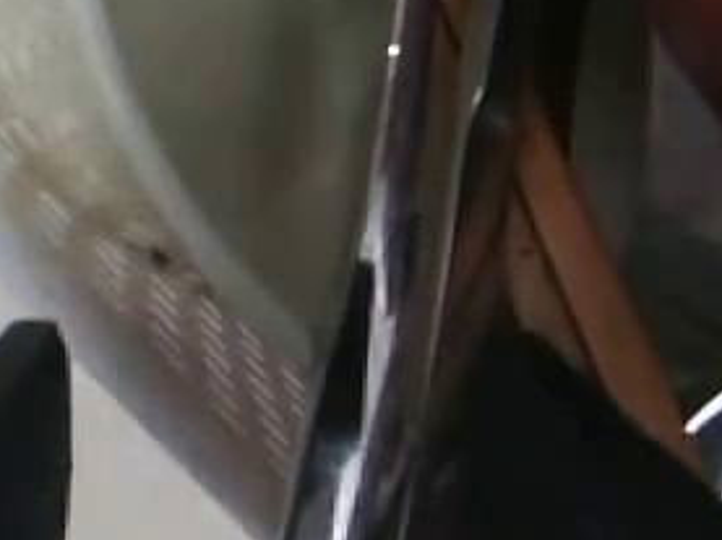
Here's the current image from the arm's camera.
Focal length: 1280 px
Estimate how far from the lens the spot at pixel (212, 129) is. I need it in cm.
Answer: Roughly 22 cm
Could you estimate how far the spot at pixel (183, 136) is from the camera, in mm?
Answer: Roughly 218 mm
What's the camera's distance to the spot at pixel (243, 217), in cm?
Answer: Roughly 22 cm
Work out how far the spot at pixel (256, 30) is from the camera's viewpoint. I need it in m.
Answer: Roughly 0.22 m
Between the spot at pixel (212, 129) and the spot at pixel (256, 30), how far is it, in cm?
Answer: Roughly 2 cm
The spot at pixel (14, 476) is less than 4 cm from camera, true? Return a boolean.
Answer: False
